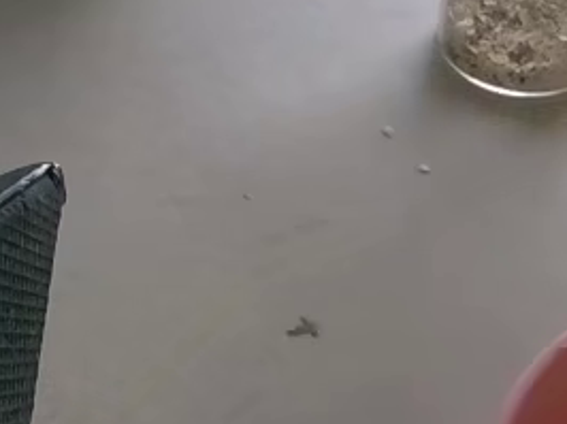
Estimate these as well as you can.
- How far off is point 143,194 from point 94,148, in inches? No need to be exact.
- approx. 1 inch
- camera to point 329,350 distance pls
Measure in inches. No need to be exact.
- approx. 10 inches
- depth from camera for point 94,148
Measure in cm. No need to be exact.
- approx. 30 centimetres
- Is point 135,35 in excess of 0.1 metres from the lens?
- yes
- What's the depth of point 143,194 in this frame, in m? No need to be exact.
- approx. 0.28 metres
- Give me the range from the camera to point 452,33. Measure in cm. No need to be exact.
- approx. 31 centimetres
